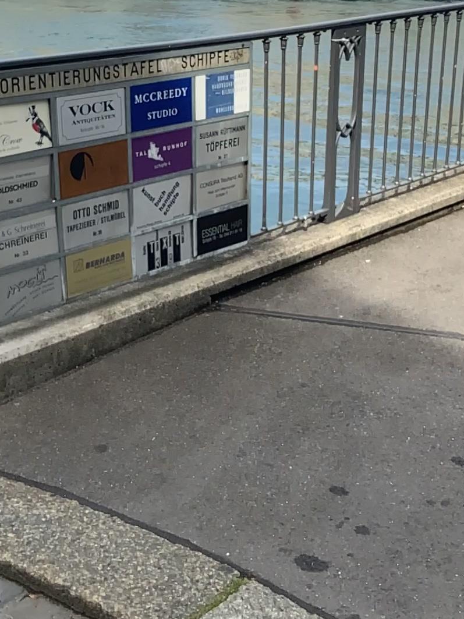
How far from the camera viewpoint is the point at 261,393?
3.33 meters

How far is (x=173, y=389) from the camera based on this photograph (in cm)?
336

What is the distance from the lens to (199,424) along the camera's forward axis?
3.15m

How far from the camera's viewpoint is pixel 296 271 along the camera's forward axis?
439 cm

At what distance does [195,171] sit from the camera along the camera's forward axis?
3.92 m

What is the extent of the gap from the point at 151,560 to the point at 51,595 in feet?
0.90

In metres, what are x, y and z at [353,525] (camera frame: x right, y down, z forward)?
(0.33, 0.59, 2.66)

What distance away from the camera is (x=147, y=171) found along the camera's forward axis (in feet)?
12.2

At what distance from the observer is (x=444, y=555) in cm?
254

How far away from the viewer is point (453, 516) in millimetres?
2694

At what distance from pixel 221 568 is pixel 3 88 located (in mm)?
1737

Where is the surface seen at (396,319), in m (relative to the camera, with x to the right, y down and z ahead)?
(0.67, 0.04, 3.88)

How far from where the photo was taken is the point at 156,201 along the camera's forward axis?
3800 millimetres

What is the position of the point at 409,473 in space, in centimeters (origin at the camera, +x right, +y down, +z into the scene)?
(53, 49, 289)

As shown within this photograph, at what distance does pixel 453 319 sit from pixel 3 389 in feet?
5.95
